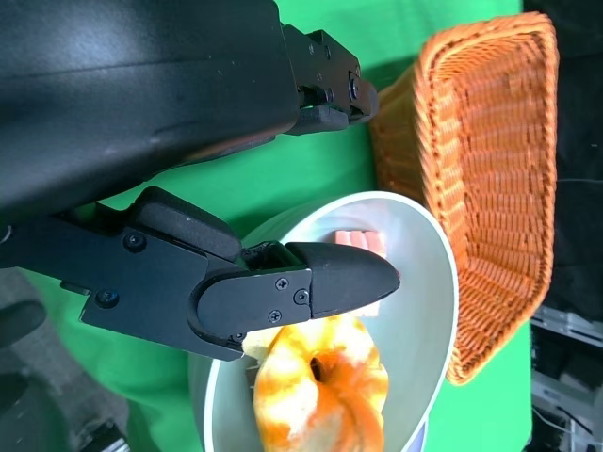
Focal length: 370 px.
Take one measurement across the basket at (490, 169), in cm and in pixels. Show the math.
True span ≈ 27.4 cm
Edge pixels: (459, 384), (465, 26)
Span in the image = sqrt((465 - 459)^2 + (384 - 26)^2) = 358 px
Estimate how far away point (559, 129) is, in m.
0.737
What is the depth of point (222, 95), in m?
0.071
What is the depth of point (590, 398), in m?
1.113
